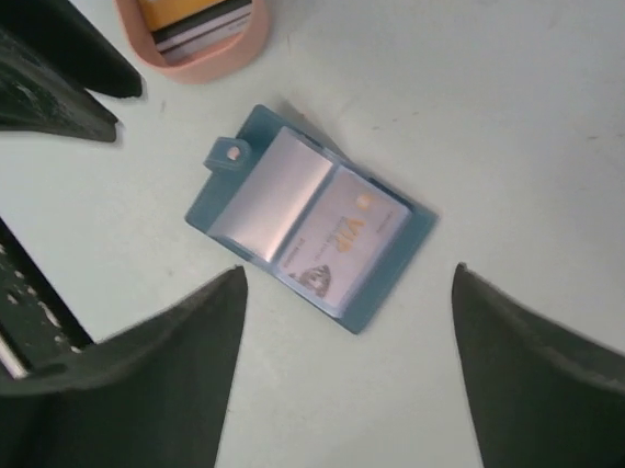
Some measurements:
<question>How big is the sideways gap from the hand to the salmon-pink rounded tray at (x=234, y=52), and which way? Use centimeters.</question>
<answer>Roughly 8.3 centimeters to the left for the salmon-pink rounded tray at (x=234, y=52).</answer>
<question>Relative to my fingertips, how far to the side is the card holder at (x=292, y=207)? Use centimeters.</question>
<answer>My estimate is 4.2 centimeters to the left.</answer>
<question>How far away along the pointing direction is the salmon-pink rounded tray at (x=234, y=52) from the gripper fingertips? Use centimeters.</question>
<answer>Roughly 23.0 centimeters.</answer>
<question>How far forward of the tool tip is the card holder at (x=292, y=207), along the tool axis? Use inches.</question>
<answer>5.8 inches or so.</answer>
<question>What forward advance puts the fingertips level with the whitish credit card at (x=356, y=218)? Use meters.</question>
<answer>0.136 meters ahead.</answer>
